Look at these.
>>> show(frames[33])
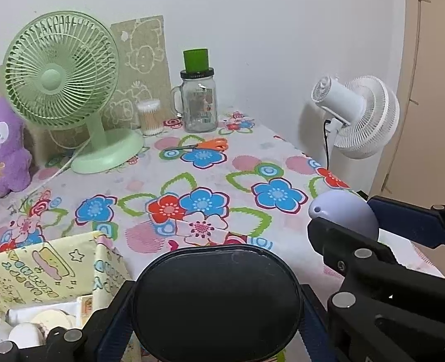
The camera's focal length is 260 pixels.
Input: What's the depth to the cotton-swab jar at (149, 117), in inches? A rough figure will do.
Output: Its depth is about 22 inches.
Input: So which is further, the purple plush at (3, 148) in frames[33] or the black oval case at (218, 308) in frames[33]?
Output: The purple plush, by depth.
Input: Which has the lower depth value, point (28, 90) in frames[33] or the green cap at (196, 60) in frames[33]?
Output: It looks like point (28, 90) in frames[33] is nearer.
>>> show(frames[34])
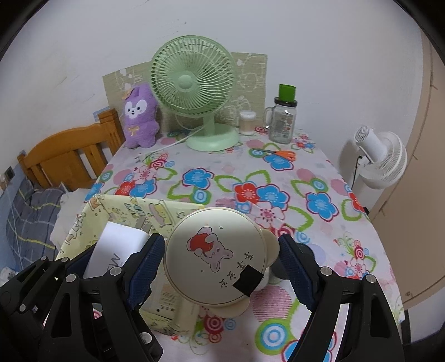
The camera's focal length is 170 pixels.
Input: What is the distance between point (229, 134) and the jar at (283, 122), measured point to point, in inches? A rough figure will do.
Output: That's roughly 7 inches.
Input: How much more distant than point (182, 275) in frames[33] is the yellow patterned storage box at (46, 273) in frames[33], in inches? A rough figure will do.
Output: Something like 3 inches.
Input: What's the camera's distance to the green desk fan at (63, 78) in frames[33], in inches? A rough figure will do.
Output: Roughly 12 inches.
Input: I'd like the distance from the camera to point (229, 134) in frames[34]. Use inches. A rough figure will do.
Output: It's about 20 inches away.
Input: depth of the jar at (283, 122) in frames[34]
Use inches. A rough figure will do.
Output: Close to 18 inches.
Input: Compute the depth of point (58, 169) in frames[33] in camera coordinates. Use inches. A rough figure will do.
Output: About 20 inches from the camera.
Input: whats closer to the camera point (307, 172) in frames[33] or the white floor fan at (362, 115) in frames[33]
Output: Pretty sure it's point (307, 172) in frames[33].
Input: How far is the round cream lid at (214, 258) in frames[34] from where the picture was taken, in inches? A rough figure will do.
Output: Close to 4 inches.
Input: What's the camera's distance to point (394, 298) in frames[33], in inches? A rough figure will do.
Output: Its depth is about 2 inches.
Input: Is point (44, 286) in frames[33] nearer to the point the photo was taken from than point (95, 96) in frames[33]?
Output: yes
